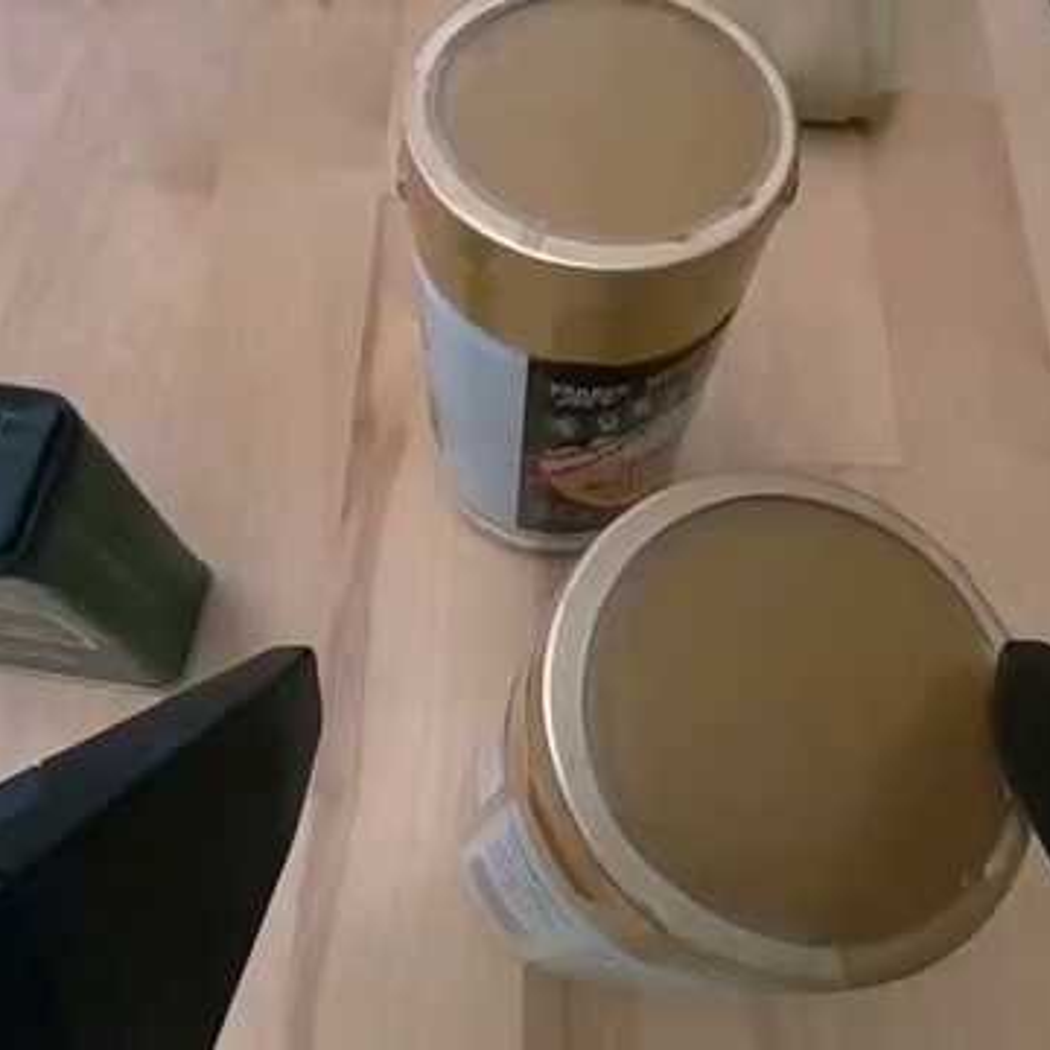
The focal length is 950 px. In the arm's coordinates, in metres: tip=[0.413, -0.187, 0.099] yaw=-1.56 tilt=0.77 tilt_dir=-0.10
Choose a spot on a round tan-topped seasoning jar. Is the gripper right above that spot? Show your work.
Round tan-topped seasoning jar: pixel (756, 832)
Going straight down, the gripper lands at: (646, 698)
Gap right in the picture ≈ 0.010 m
Gap up in the picture ≈ -0.016 m
Picture right, in the arm's axes = (cos(yaw), sin(yaw)) = (cos(-1.56), sin(-1.56)) = (0.011, -1.000)
Picture up, in the arm's axes = (-sin(yaw), cos(yaw)) = (1.000, 0.011)
Move = gap right * picture right + gap up * picture up = 0.010 * (0.011, -1.000) + (-0.016) * (1.000, 0.011) = (-0.016, -0.010) m
New position = tip + move = (0.413, -0.187) + (-0.016, -0.010) = (0.397, -0.197) m
Distance to move = sqrt((-0.016)^2 + (-0.010)^2) = 0.019 m
Lined up (within 0.02 m)? 0.019 < 0.02, so yes
